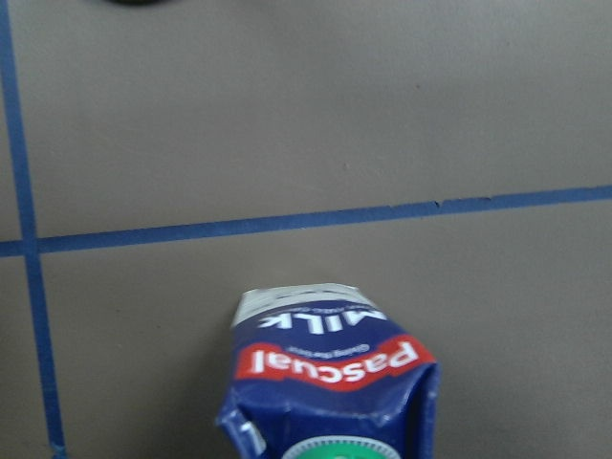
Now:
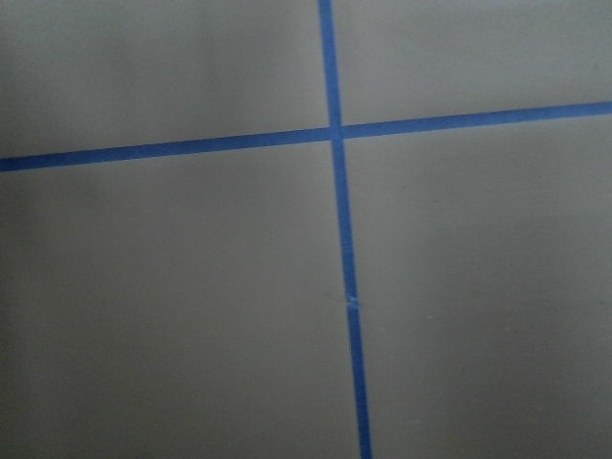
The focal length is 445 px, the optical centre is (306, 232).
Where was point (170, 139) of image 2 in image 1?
out of view
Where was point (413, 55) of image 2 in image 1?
[121, 158]
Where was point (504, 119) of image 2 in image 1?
[234, 230]
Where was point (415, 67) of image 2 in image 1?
[123, 171]
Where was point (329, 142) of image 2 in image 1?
[23, 258]
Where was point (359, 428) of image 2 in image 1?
out of view
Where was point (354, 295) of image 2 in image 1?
[61, 441]
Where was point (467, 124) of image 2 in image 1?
[189, 237]
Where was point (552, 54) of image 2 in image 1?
[286, 156]
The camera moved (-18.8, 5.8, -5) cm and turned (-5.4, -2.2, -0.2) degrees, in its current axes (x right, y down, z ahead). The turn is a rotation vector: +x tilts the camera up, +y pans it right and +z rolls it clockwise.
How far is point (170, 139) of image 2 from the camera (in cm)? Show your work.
Match in image 1: out of view, so can't triangulate
Depth ≈ 33.7 cm
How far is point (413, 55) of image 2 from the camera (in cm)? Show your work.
Match in image 1: (121, 158)
Lens distortion: small
With the camera's turn undone = (121, 158) rotated by (5.4, 2.2, 0.2) degrees = (138, 115)
Shift in x = 138 - 413 = -275 px
Pixels from centre = 138 - 306 = -168 px
Depth = (focal length × move right - pixels from centre × move ahead) / shift = (445 × (-18.8) - (-168) × (-5)) / (-275) = (-8366 - 840) / (-275) = -9206 / (-275) = 33.5 cm
